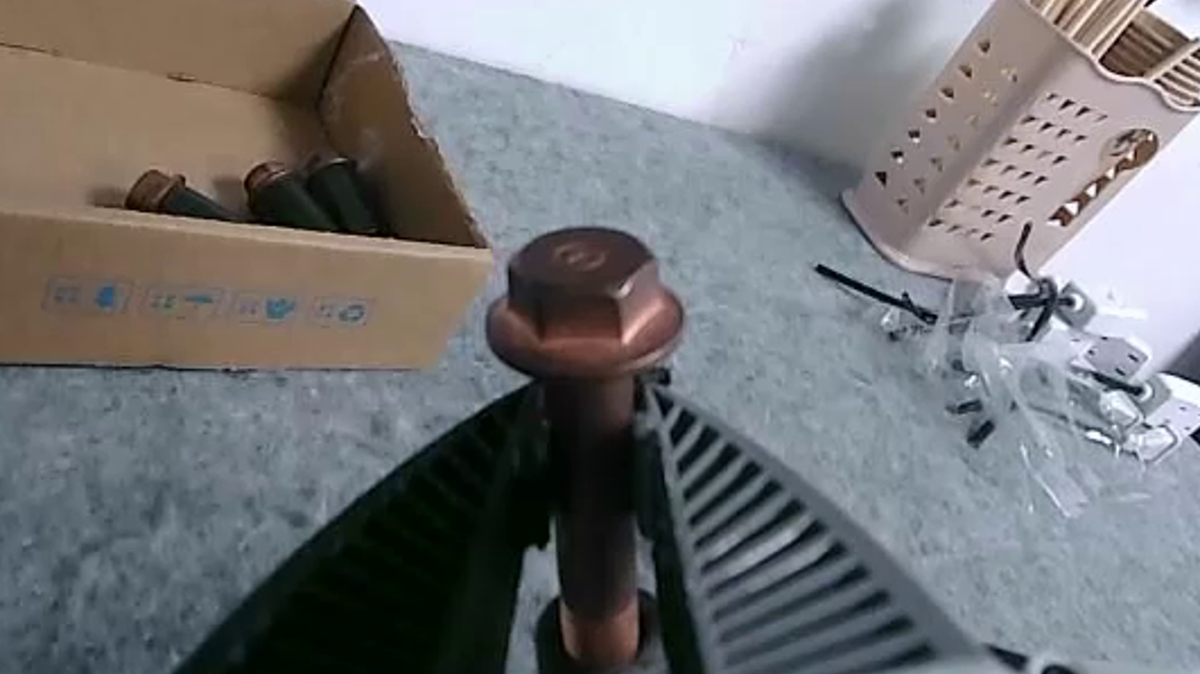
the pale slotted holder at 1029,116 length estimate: 22.0 centimeters
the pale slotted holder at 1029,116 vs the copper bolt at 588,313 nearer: the copper bolt
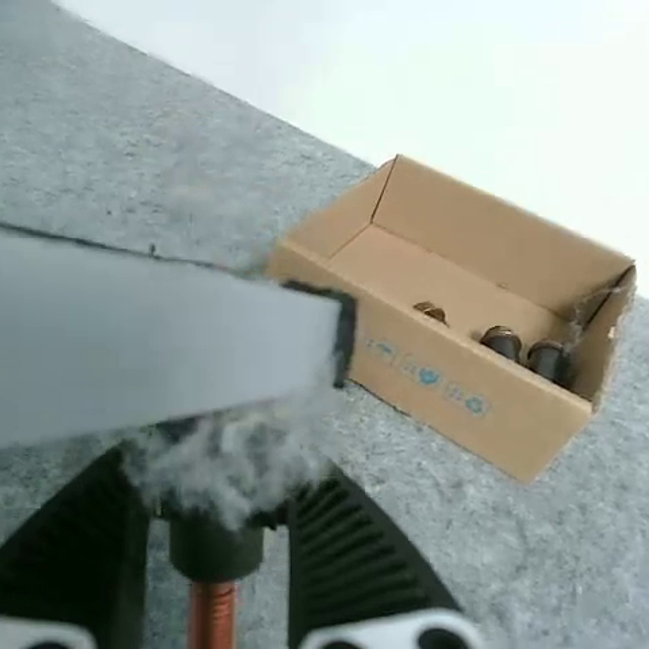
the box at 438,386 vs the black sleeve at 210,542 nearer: the black sleeve
